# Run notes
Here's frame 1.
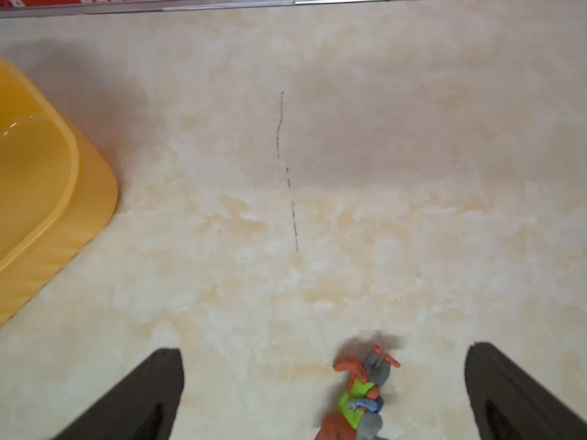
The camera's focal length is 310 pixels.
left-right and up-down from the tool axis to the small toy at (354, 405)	right: 0.9 in, down: 5.2 in
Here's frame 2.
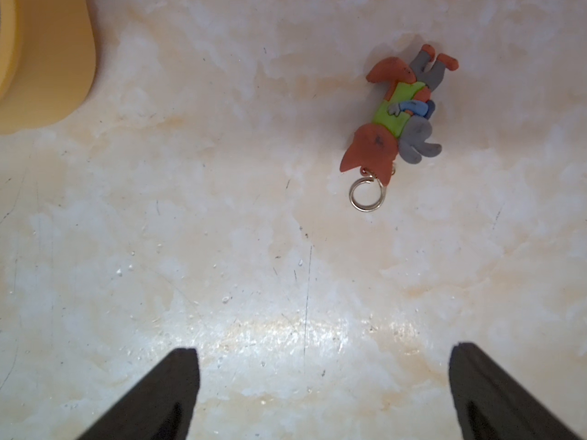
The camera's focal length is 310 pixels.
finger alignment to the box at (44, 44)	left: 4.8 in, up: 3.3 in
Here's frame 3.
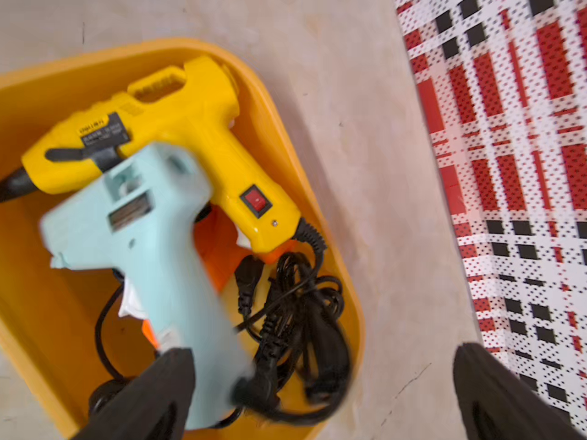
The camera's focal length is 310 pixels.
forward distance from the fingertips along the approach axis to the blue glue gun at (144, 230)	2.3 in
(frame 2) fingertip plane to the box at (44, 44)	3.3 in
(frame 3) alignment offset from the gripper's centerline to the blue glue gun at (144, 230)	left: 3.2 in, up: 0.4 in
